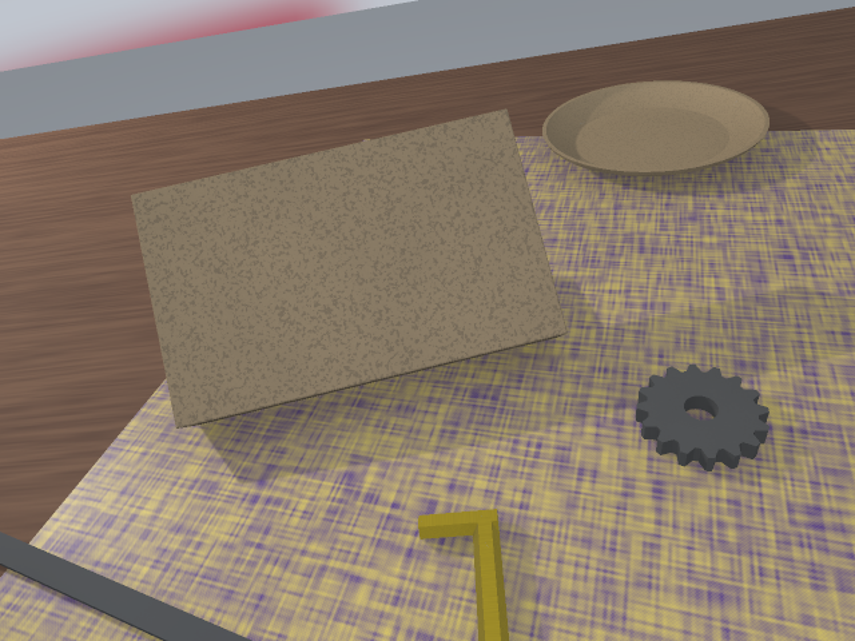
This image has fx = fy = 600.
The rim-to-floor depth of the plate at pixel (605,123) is 1 cm.
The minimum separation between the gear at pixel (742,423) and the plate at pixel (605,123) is 14 cm.
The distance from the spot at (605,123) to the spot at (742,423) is 26 cm.
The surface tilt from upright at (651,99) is 66 deg.
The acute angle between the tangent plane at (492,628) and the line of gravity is 90 deg.
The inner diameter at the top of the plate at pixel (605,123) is 13 cm.
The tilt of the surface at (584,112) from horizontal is 26 deg.
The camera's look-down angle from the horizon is 40 deg.
